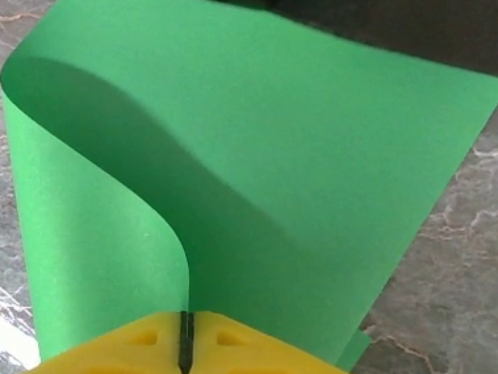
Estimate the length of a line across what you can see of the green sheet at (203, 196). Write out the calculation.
Actual span ≈ 8.9 cm
Edge pixels: (8, 133), (398, 259)
Span in pixels = √((398 − 8)² + (259 − 133)²) = 410 px
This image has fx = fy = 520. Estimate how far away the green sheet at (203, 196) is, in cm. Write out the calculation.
Distance from the camera = focal length × actual span ÷ span in pixels = 520 × 8.9 ÷ 410 = 11.3 cm
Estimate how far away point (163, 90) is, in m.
0.116
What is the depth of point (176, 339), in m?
0.078
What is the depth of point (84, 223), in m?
0.110
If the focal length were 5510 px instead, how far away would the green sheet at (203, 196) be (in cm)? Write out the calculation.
Distance from the camera = focal length × actual span ÷ span in pixels = 5510 × 8.9 ÷ 410 = 119.6 cm
